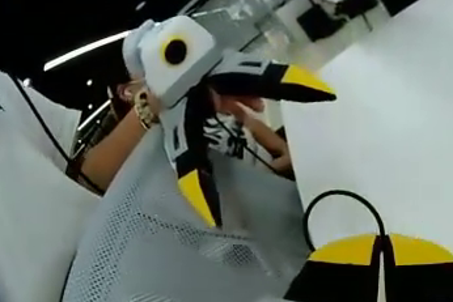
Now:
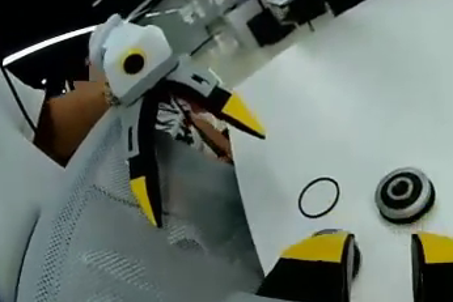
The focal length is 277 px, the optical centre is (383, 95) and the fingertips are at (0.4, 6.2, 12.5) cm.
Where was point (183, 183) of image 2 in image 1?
[240, 196]
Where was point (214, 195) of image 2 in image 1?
[275, 209]
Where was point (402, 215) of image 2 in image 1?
out of view
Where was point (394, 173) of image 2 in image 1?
out of view
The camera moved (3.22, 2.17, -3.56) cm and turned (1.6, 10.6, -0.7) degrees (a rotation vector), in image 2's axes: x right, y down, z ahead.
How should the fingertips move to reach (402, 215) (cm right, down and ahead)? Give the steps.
In image 1: out of view, so can't triangulate
Estimated depth ≈ 17.8 cm
Right of the camera ≈ 1.3 cm
Down from the camera ≈ 8.3 cm
From the fingertips = (right, down, depth) - fingertips = (1.3, 8.3, 17.8) - (0.4, 6.2, 12.5) = (0.9, 2.1, 5.3) cm
Between the fingers? no
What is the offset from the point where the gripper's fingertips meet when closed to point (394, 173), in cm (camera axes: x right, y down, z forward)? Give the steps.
In image 1: out of view, so can't triangulate
Estimated depth ≈ 20.3 cm
Right of the camera ≈ 0.9 cm
Down from the camera ≈ 5.9 cm
From the fingertips = (right, down, depth) - fingertips = (0.9, 5.9, 20.3) - (0.4, 6.2, 12.5) = (0.5, -0.3, 7.8) cm
Between the fingers? no
